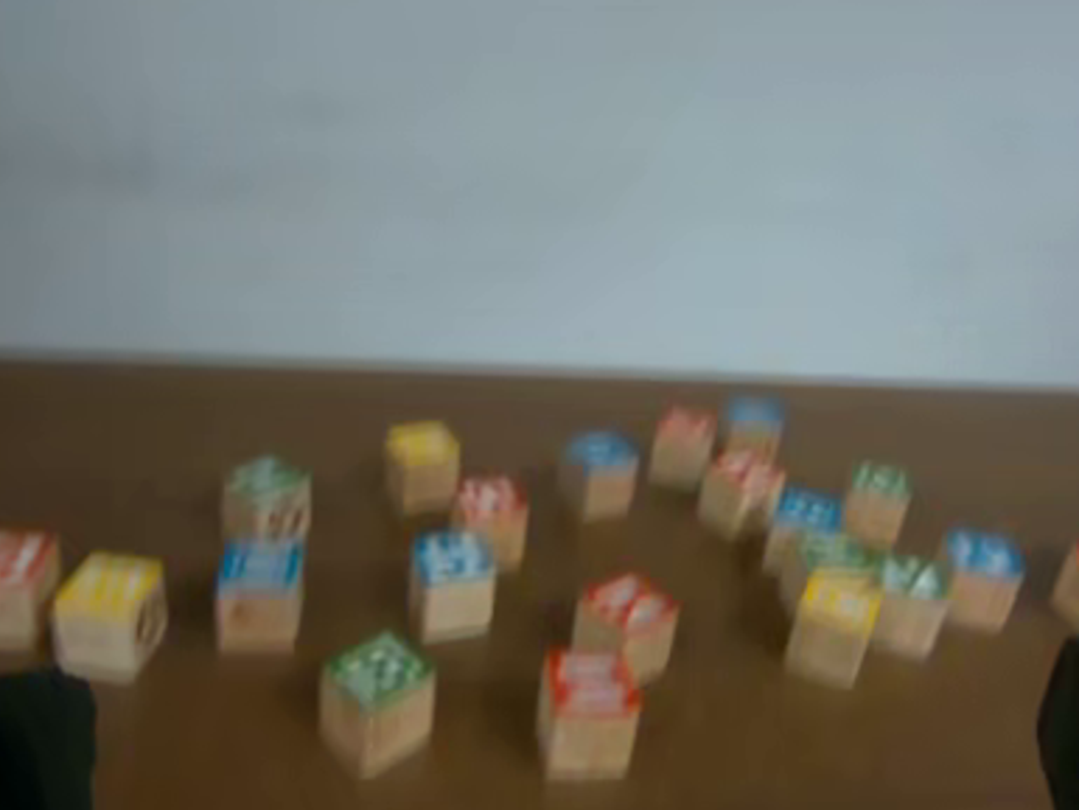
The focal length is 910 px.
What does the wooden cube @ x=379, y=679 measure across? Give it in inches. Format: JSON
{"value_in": 1.8}
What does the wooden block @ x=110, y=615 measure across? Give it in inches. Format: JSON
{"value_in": 1.7}
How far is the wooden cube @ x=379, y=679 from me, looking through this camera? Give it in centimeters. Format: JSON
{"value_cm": 32.1}
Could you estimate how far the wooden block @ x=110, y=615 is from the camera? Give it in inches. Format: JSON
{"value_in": 13.3}
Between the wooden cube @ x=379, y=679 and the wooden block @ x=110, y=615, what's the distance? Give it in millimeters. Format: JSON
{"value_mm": 107}
